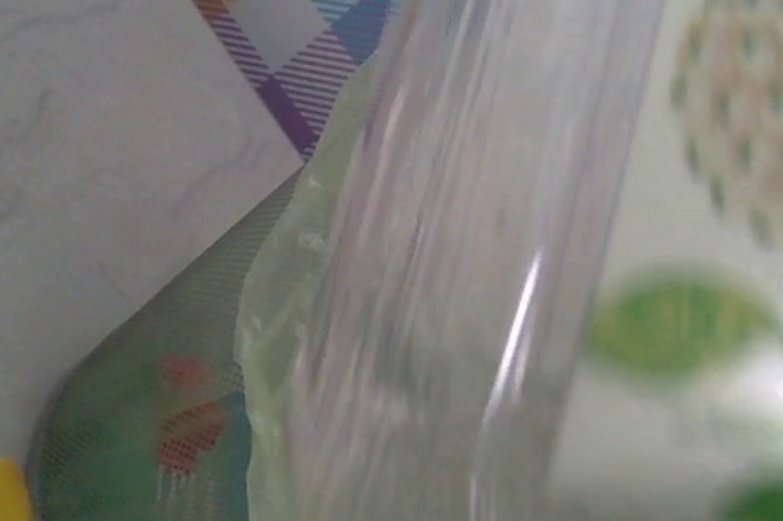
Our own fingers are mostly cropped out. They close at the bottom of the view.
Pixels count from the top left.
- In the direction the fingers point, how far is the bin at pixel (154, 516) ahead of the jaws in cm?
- about 15.0 centimeters
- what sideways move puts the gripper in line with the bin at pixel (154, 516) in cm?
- left: 9.6 centimeters
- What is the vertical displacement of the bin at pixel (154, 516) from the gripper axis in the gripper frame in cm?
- down: 17.1 centimeters
